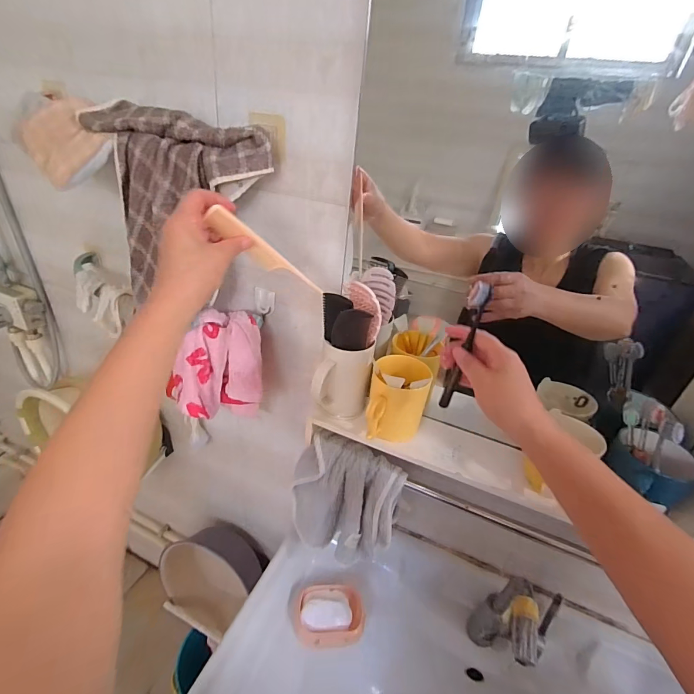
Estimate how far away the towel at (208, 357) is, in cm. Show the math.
Edge pixels: (210, 308), (210, 419)
Real span ≈ 19.7 cm
Apparent span = 419 − 308 = 111 px
Focal length ≈ 380 px
Distance = focal length × real span ÷ apparent span = 380 × 19.7 ÷ 111 = 67.4 cm
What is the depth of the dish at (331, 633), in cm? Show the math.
Edge pixels: (292, 615), (365, 615)
Real span ≈ 13.3 cm
Apparent span = 365 − 292 = 73 px
Distance = focal length × real span ÷ apparent span = 380 × 13.3 ÷ 73 = 69.2 cm
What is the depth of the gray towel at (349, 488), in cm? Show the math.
Edge pixels: (293, 477), (394, 518)
Real span ≈ 18.9 cm
Apparent span = √((394 − 293)² + (518 − 477)²) = 109 px
Distance = focal length × real span ÷ apparent span = 380 × 18.9 ÷ 109 = 65.9 cm
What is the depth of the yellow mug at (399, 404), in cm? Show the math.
Edge pixels: (399, 354), (399, 443)
Real span ≈ 13.1 cm
Apparent span = 443 − 354 = 89 px
Distance = focal length × real span ÷ apparent span = 380 × 13.1 ÷ 89 = 55.9 cm
